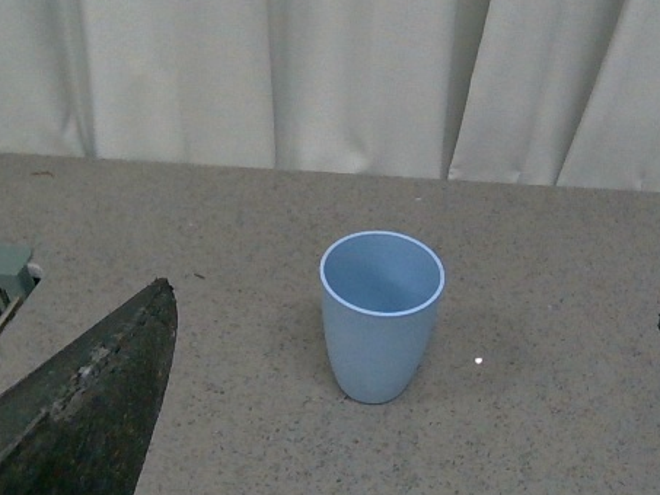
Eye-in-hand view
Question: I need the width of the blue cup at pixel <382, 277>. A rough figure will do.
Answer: Something like 0.07 m.

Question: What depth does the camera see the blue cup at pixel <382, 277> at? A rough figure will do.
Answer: Estimated at 0.42 m.

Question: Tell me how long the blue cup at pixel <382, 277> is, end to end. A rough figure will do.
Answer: Roughly 0.12 m.

